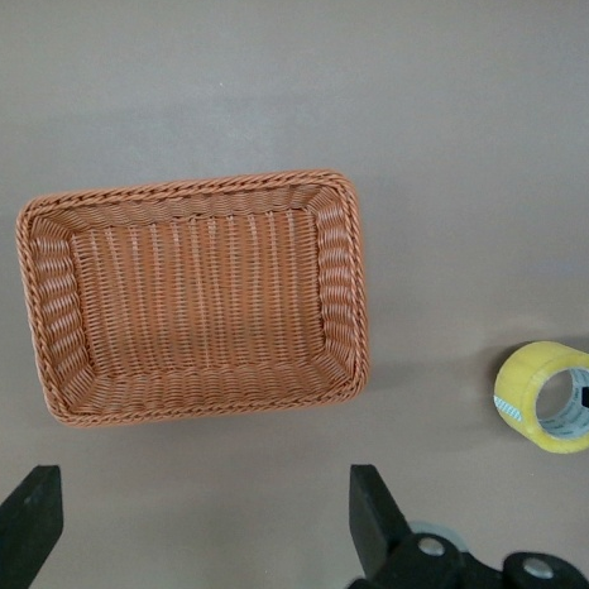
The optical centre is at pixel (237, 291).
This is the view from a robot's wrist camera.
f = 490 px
xyz of the tape relative to the camera, in cm, axes x right, y down, z forward.
Answer:
37.2, 15.9, 54.9
